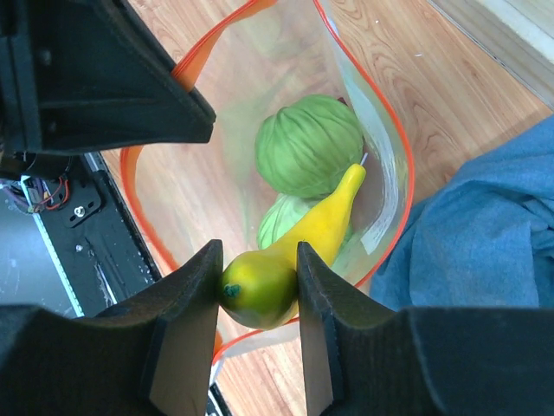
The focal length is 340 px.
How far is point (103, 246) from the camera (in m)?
0.463
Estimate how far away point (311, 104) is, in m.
0.274
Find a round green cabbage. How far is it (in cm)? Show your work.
Pixel: (308, 143)
Edge pixels: (270, 184), (347, 106)
Size in pixels = sqrt((347 - 270)**2 + (184 - 106)**2) = 110 px
Actual size ~ 9.0 cm
Distance from the camera = focal length * actual size / size in pixels = 340 * 9.0 / 110 = 27.8 cm
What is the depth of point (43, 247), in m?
0.489
